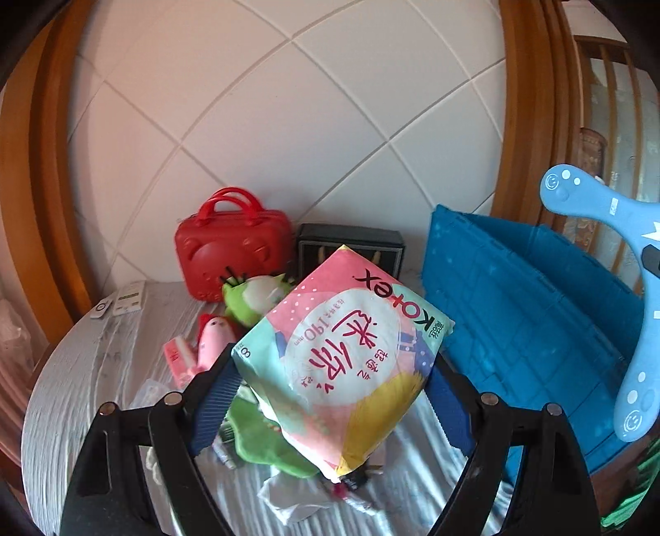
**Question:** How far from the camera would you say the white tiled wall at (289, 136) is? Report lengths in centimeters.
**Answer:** about 57.3 cm

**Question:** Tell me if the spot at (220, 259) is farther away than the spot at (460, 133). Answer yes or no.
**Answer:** no

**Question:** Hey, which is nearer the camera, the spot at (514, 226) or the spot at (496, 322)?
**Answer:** the spot at (496, 322)

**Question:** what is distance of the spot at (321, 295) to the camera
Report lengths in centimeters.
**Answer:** about 10.7 cm

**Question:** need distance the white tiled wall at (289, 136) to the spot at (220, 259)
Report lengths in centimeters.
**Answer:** about 35.2 cm

